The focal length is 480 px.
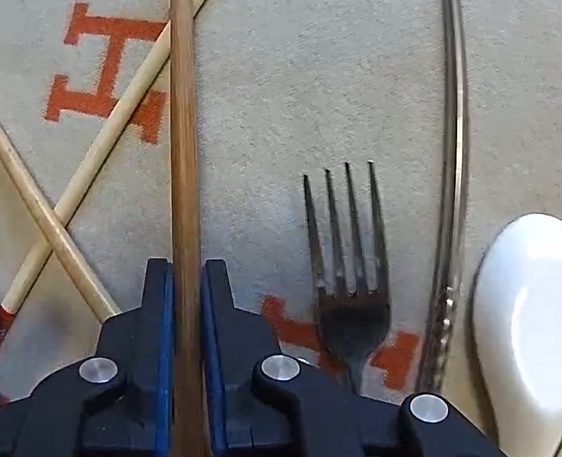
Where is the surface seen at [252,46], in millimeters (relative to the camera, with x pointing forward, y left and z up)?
(125, 7, 50)

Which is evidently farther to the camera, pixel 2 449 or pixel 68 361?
pixel 68 361

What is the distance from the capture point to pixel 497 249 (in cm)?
11.5

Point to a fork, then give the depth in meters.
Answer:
[353,322], 0.119 meters

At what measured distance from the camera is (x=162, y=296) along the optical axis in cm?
10.4

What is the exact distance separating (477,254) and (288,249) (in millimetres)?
50

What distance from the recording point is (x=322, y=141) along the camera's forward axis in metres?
0.122

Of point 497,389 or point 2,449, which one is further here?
point 497,389

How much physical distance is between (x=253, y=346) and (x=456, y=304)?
0.055 metres

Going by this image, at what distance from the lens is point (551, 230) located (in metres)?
0.112

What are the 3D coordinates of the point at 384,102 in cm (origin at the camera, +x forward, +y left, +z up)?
(11.9, -2.8, 3.1)

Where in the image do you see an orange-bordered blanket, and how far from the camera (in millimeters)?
(316, 59), 123 millimeters

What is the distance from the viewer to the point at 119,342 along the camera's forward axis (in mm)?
90

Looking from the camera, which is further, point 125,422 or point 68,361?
point 68,361

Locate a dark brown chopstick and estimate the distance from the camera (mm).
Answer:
[183, 123], 122 mm

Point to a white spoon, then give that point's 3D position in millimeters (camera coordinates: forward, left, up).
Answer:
(538,311), at (112, -68, -23)

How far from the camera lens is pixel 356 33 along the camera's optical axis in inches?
4.74

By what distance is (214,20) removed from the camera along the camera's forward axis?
0.127 m

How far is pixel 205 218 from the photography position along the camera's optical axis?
128mm

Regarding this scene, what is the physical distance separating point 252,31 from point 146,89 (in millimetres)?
35

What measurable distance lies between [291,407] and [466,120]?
82 mm
